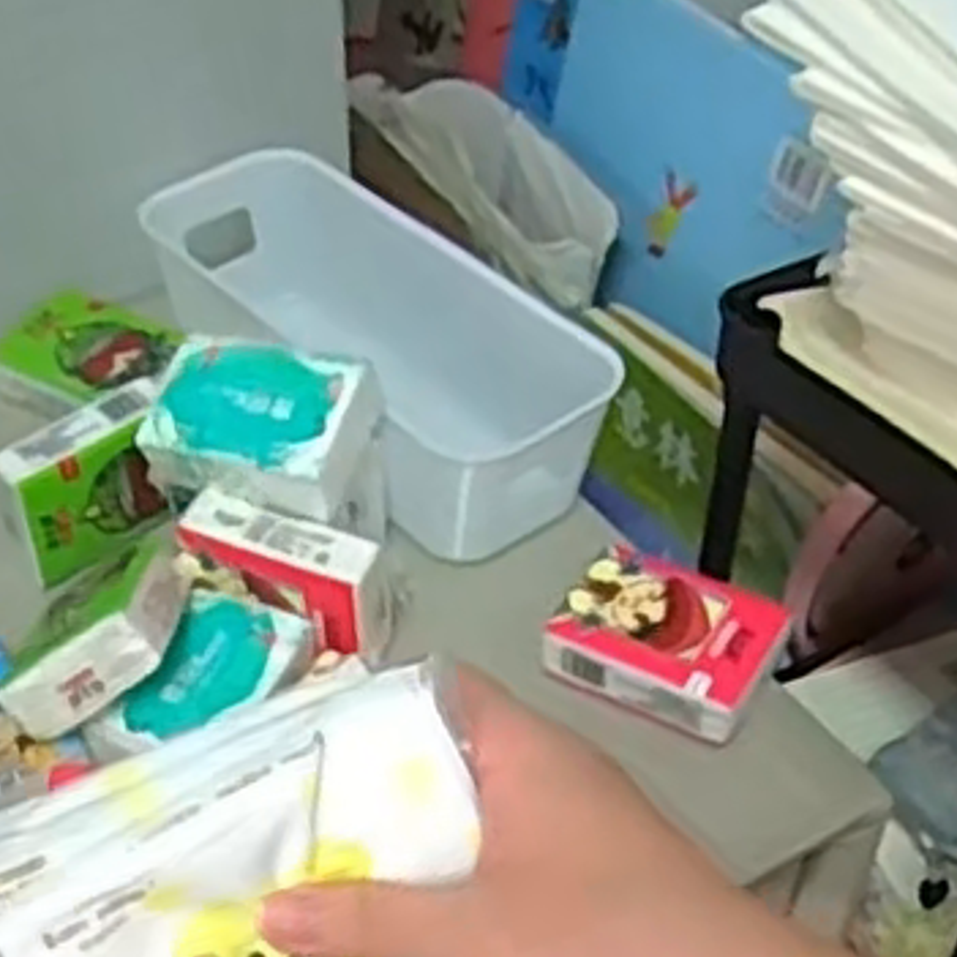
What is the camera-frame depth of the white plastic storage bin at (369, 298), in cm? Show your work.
Edges: (147, 197), (574, 503)
Physical size across the line of sight ≈ 22.1 cm
Size in the image = √((574 − 147)² + (503 − 197)²) = 525 px
Focal length ≈ 1590 px
Depth = focal length × physical size ÷ size in the image = 1590 × 22.1 ÷ 525 = 66.9 cm
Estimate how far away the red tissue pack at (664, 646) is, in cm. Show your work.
Edges: (564, 597), (762, 681)
Physical size across the line of sight ≈ 7.7 cm
Size in the image = √((762 − 564)² + (681 − 597)²) = 215 px
Depth = focal length × physical size ÷ size in the image = 1590 × 7.7 ÷ 215 = 56.9 cm
